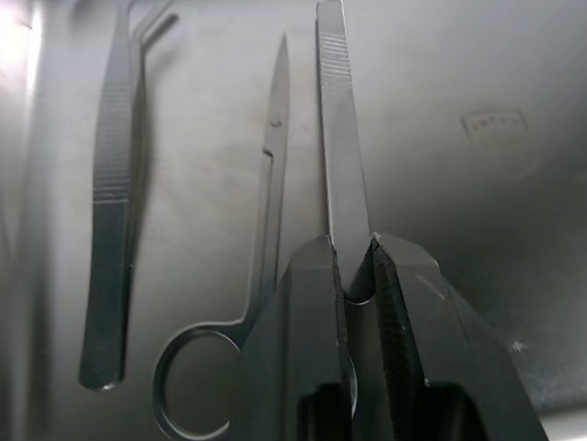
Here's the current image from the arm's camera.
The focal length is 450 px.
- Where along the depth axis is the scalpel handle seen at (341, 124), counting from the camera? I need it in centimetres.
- Depth: 12.2 centimetres.
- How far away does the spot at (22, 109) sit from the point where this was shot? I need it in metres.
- Somewhere near 0.143 metres.
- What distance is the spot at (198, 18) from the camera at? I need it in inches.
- I'd say 6.0 inches.
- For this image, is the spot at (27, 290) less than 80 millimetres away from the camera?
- no
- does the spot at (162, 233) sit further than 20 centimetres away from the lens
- no
